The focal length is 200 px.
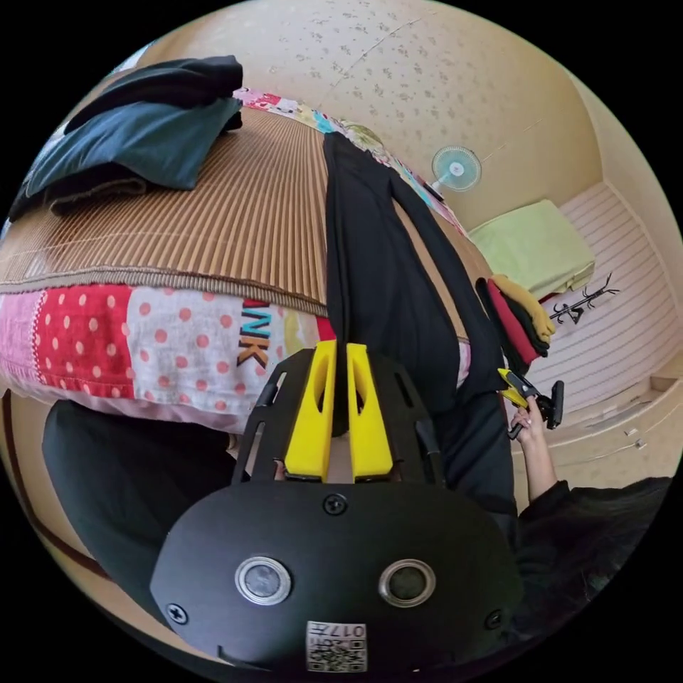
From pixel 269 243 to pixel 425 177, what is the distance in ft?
6.327

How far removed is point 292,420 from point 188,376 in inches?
5.17

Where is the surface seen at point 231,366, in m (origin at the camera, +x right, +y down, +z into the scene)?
(-0.099, 0.015, 0.161)

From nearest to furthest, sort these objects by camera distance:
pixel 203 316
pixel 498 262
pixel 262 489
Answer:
1. pixel 262 489
2. pixel 203 316
3. pixel 498 262

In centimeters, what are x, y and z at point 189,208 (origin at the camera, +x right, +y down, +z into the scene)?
(-17.4, -15.9, 15.2)

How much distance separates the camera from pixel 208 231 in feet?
0.519

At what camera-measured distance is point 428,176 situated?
4.140 ft

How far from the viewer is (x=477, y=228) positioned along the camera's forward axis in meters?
1.836

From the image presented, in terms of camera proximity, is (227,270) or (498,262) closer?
(227,270)

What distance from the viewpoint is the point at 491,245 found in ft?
5.740

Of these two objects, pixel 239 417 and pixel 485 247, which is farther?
pixel 485 247

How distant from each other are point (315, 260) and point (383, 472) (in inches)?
9.37

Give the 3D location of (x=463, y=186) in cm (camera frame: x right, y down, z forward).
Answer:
(96.6, -131.6, 112.8)

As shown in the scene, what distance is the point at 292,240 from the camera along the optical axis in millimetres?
223

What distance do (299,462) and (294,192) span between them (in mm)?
374

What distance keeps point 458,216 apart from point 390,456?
99.62 inches

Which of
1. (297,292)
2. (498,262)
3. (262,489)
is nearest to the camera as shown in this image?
(262,489)

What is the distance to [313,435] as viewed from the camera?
2.78 inches

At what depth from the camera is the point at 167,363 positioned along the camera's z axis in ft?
0.422

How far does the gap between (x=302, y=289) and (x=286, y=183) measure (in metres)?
0.240

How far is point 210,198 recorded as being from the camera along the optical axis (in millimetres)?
172

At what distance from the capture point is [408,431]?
0.073m

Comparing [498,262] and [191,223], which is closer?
[191,223]
